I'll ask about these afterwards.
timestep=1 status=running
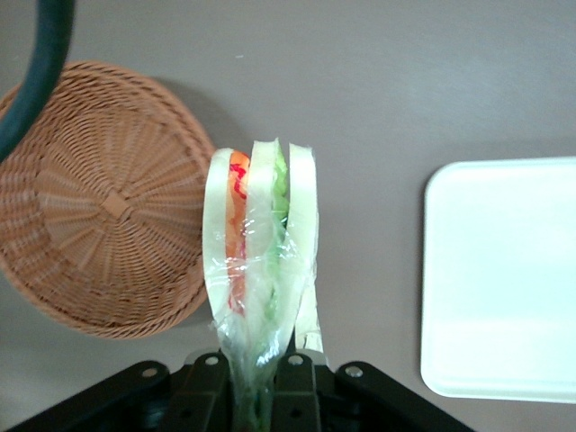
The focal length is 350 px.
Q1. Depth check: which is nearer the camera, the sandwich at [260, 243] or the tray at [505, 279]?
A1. the sandwich

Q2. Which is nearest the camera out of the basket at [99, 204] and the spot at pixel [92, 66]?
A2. the spot at pixel [92, 66]

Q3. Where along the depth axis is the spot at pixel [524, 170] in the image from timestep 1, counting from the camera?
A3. approx. 13.5 inches

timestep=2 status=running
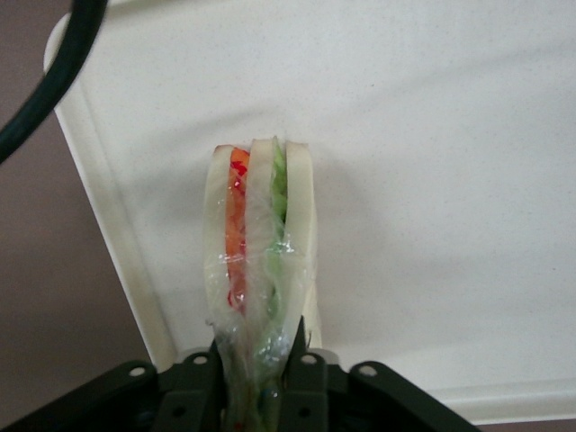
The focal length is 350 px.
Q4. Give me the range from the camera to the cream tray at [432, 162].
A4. approx. 7.0 inches

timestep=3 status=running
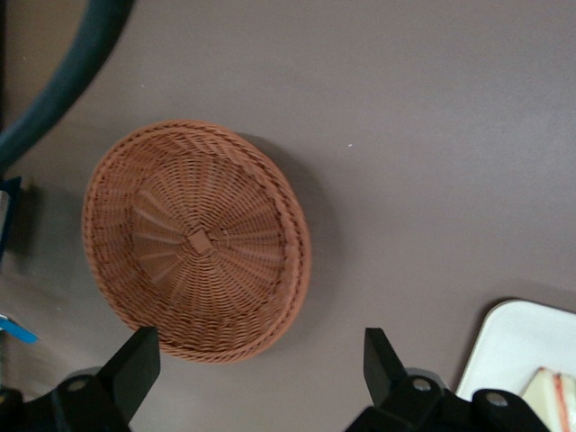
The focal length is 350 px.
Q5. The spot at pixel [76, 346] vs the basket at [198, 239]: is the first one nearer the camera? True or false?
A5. false

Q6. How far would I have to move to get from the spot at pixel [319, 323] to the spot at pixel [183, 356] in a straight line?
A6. approx. 6.9 inches

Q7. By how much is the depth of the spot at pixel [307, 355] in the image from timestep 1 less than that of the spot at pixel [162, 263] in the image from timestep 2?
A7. 3.5 inches

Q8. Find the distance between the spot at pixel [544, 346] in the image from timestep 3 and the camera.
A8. approx. 14.7 inches

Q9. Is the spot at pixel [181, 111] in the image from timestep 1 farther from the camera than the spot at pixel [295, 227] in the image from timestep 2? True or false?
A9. true

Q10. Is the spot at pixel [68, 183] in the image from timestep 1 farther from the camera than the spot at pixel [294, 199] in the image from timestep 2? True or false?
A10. true

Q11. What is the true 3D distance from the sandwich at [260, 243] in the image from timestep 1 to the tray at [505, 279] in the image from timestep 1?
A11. approx. 13.3 inches

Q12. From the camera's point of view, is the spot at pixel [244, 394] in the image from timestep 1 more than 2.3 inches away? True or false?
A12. true

